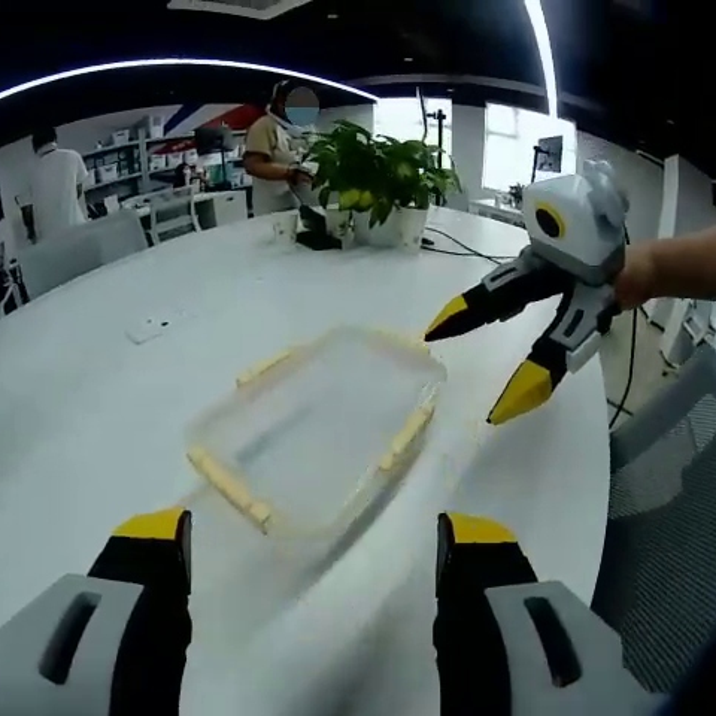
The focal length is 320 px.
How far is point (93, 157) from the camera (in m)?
3.365
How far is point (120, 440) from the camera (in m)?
0.250
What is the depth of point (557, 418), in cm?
26.3
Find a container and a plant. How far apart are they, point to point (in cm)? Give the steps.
Container: at (318, 433), depth: about 26.4 cm
Plant: at (378, 175), depth: about 60.7 cm
Difference across the image: about 51.1 cm
Depth difference = 60.7 - 26.4 = 34.3 cm
Straight-line distance = sqrt(difference across the image^2 + depth difference^2) = sqrt(51.1^2 + 34.3^2) = 61.5 cm
